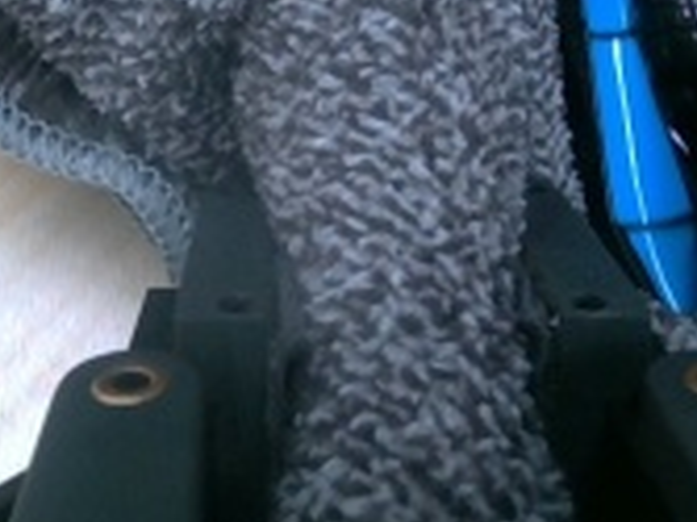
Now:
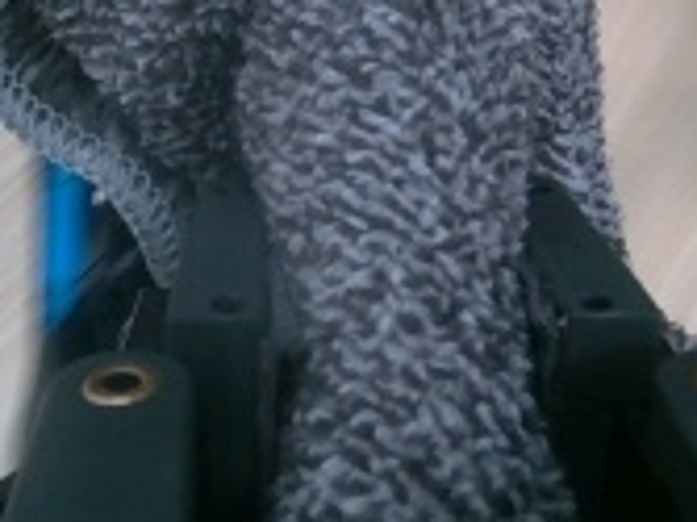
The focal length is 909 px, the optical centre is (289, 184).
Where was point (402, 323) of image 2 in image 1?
moved
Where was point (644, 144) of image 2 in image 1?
out of view
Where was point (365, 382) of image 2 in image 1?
moved
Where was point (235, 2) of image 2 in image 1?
moved
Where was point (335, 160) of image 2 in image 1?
moved
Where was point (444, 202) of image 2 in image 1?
moved
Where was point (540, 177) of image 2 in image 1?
on the gripper
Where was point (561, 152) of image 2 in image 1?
moved
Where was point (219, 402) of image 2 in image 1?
on the gripper
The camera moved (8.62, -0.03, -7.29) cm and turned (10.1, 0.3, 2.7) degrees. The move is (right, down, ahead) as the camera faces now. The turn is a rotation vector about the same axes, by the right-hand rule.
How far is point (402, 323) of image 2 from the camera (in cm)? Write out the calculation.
Same point in image 1: it moved, so can't triangulate
Estimated depth: about 7.0 cm
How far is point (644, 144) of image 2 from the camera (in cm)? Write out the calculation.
Same point in image 1: out of view, so can't triangulate
Estimated depth: about 23.5 cm
